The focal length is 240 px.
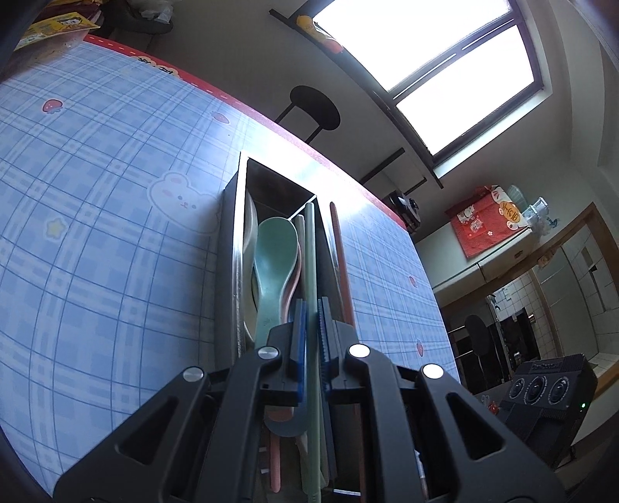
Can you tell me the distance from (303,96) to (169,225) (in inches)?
35.30

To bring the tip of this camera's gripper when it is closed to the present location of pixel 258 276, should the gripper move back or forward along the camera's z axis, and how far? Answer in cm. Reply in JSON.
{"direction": "forward", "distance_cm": 2.3}

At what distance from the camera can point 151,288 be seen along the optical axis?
0.390 ft

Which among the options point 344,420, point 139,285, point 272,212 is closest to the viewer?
point 139,285

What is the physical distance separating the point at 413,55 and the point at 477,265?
1.42 meters

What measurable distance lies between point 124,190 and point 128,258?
56 millimetres

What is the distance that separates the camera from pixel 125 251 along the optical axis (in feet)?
0.38

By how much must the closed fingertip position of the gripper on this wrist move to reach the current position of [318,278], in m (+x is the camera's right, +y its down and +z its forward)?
(0.007, -0.009, 0.068)

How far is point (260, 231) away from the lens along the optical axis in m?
0.18

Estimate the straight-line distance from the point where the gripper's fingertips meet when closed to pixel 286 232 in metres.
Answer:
0.07

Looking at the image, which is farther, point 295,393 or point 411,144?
point 411,144

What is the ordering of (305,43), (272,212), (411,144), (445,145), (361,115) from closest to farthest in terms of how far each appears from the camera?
1. (272,212)
2. (305,43)
3. (361,115)
4. (411,144)
5. (445,145)

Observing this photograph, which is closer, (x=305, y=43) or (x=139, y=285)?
(x=139, y=285)

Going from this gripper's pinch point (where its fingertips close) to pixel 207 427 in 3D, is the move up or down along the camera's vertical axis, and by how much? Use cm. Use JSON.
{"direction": "down", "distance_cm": 2.3}

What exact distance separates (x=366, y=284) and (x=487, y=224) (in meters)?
1.66

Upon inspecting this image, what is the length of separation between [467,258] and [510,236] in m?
0.38

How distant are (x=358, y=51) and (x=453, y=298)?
1928 millimetres

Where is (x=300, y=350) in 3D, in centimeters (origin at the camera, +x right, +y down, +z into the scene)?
(-0.4, 3.9, 8.4)

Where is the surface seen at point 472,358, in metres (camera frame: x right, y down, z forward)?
(2.319, 1.558, 2.528)

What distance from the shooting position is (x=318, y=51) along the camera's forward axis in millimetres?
767

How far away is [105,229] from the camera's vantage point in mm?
109

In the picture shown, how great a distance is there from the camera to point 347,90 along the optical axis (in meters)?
0.95

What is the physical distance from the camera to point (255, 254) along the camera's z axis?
164mm

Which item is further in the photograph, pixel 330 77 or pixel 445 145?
pixel 445 145

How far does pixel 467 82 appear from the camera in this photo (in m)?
0.99

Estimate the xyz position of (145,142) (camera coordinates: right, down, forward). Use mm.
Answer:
(-148, -95, 161)

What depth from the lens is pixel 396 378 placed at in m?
0.07
